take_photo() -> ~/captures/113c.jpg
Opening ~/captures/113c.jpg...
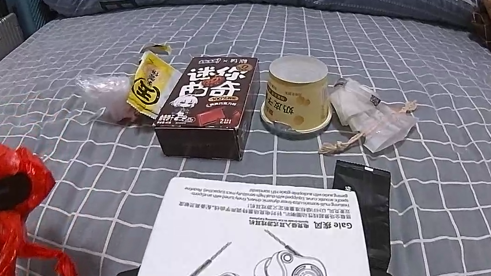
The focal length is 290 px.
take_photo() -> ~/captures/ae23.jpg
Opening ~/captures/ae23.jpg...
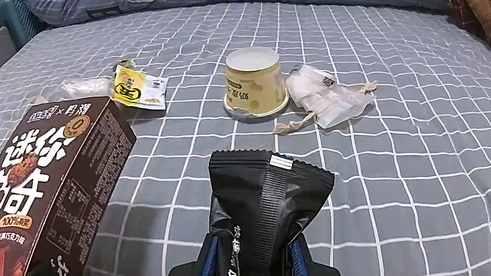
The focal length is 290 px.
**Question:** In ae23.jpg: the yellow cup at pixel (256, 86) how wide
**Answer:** Somewhere near 70 mm.

